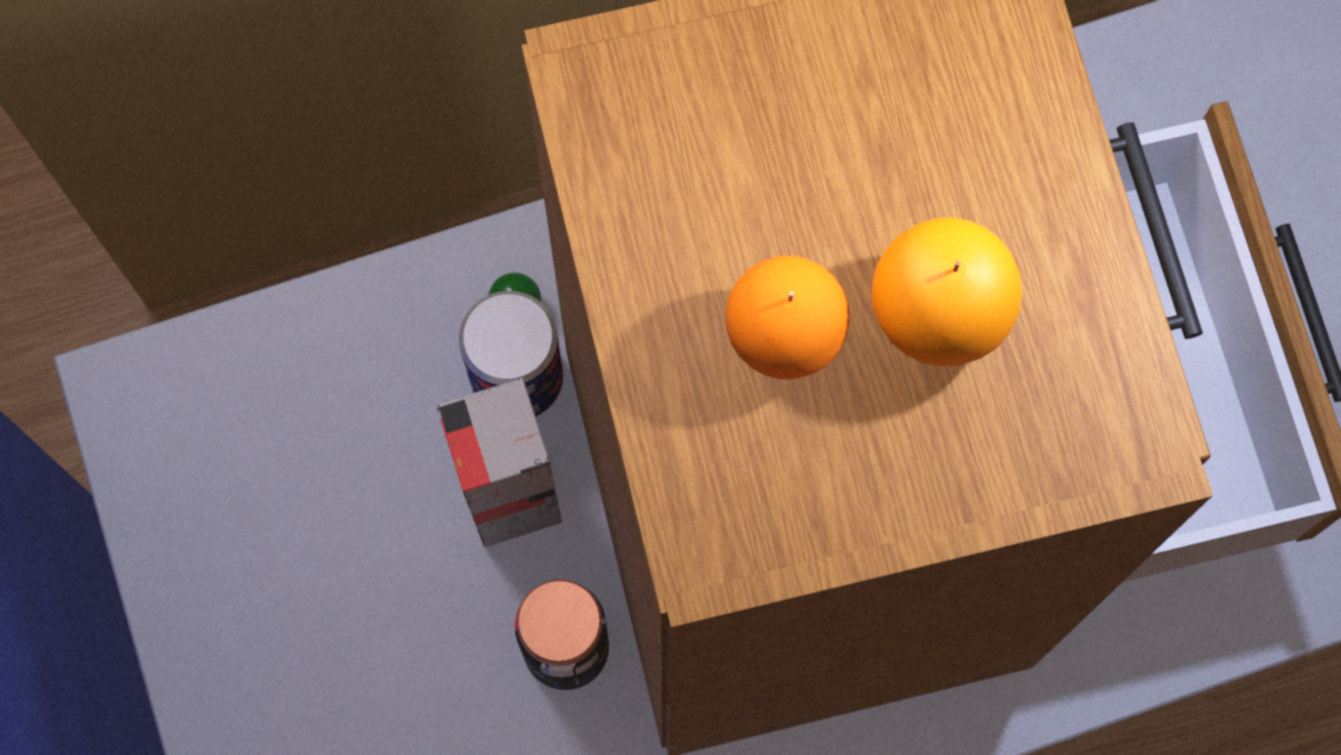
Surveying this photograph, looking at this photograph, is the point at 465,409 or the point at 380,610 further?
the point at 380,610

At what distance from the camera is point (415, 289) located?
1.757m

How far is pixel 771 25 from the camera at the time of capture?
1.197 metres

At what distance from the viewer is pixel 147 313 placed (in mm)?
2520

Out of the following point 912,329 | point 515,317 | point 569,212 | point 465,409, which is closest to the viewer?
point 912,329

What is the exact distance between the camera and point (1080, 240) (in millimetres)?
1162

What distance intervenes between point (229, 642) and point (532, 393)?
302mm

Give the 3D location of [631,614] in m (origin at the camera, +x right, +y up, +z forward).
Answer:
(-0.029, -0.177, 1.627)

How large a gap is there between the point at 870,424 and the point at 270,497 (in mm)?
713

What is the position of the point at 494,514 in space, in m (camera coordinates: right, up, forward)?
(-0.129, -0.101, 1.608)

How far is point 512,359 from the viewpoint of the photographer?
5.332ft

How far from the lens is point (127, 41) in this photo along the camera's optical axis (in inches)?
75.85

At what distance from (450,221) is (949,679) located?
1124 mm

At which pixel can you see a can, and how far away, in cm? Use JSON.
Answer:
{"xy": [512, 347], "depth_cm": 162.8}

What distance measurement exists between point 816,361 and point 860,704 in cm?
58.7

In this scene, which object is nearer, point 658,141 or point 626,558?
point 658,141

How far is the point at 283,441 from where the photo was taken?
5.646ft

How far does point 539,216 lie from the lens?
1.775 meters
